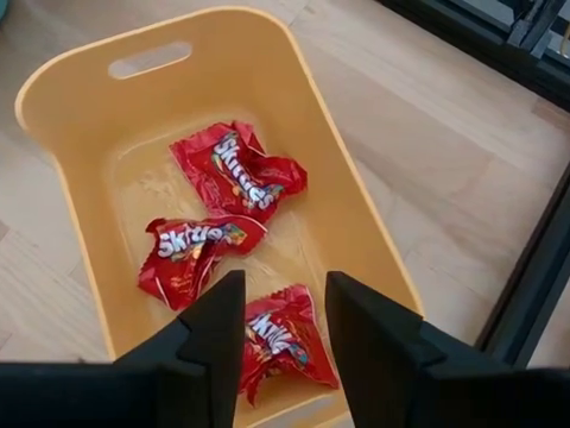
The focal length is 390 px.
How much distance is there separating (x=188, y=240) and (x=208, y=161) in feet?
0.18

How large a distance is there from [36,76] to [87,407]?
19.7 centimetres

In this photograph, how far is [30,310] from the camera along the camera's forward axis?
222mm

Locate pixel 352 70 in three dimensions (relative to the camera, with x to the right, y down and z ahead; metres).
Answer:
(0.049, -0.107, 0.290)

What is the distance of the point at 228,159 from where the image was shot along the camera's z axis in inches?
9.28

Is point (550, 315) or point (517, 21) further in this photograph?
point (517, 21)

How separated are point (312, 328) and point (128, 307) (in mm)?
106

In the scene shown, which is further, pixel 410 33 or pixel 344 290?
pixel 410 33

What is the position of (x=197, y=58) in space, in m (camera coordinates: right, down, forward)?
(-0.051, -0.090, 0.219)

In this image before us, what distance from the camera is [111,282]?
0.20 meters

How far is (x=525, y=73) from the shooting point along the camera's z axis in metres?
0.29

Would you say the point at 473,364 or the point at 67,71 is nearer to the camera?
the point at 473,364

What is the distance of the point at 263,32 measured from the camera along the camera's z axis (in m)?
0.20

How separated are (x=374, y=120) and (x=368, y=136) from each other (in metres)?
0.01

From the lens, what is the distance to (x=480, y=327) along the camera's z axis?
0.25 meters

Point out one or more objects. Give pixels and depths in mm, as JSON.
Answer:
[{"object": "yellow bowl", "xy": [166, 107], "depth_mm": 243}]

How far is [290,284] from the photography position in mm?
240

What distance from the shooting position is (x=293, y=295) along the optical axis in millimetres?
236
